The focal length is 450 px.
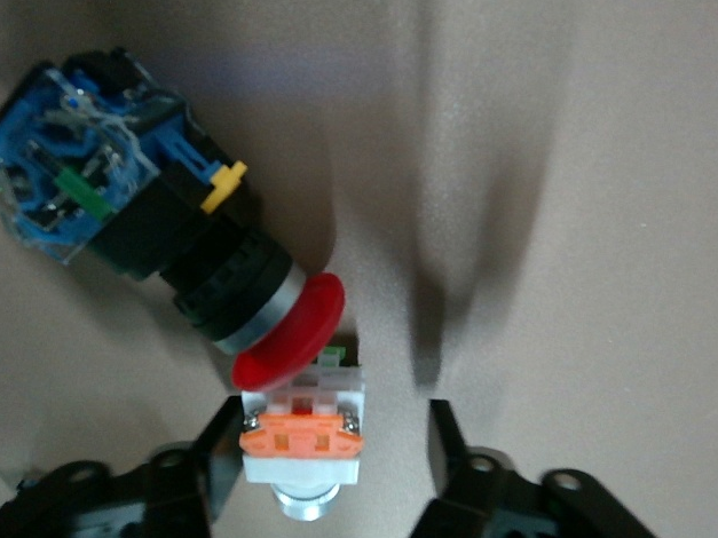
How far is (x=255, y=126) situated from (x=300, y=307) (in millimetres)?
45

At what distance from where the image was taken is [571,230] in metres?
0.123

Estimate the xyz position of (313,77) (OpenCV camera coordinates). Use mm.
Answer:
(-10, -43, 100)

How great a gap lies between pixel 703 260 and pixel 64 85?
16.3cm

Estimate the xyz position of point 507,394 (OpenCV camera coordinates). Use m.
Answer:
(0.055, 0.046, 0.162)

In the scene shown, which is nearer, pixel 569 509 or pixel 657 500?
pixel 569 509

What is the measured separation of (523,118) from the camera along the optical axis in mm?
106

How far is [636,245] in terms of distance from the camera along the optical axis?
12.6cm

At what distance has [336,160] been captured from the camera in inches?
4.39

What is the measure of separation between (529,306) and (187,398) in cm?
12.4

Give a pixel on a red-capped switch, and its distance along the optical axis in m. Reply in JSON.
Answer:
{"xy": [167, 255], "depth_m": 0.090}

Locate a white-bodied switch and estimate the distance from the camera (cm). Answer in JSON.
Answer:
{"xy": [301, 433], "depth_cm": 12.8}

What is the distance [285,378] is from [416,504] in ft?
0.447

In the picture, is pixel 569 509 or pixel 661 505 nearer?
pixel 569 509

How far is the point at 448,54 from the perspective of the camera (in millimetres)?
98

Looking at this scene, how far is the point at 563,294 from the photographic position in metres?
0.136

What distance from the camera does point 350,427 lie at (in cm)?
13.1

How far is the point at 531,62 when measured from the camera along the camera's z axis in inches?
3.88

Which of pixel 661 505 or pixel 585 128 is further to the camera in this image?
pixel 661 505
